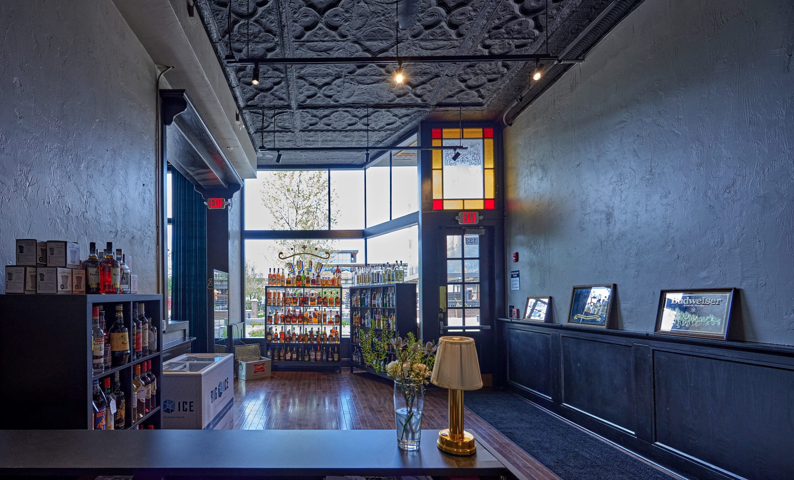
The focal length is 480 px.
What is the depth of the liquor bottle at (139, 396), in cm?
274.8
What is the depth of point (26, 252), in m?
2.08
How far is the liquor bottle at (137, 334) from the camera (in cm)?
268.9
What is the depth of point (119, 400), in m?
2.48
